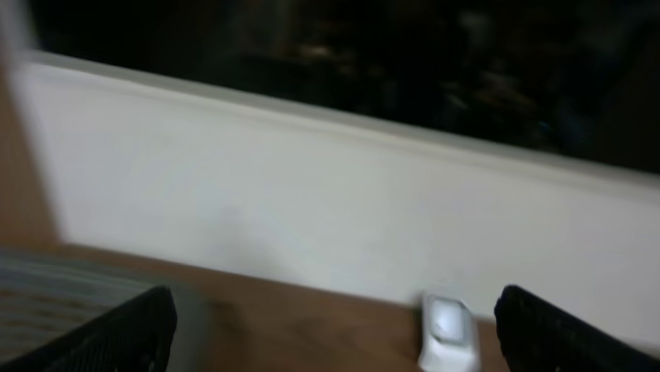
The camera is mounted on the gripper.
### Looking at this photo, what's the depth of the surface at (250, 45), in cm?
roughly 54.7 centimeters

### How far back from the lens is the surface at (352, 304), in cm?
roughly 70.8 centimeters

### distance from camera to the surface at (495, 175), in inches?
roughly 21.9 inches

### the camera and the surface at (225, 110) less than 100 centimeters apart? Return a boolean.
true

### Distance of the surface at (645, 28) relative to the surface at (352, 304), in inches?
roughly 27.0 inches

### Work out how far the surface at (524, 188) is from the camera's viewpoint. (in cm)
roughly 56.6 centimeters

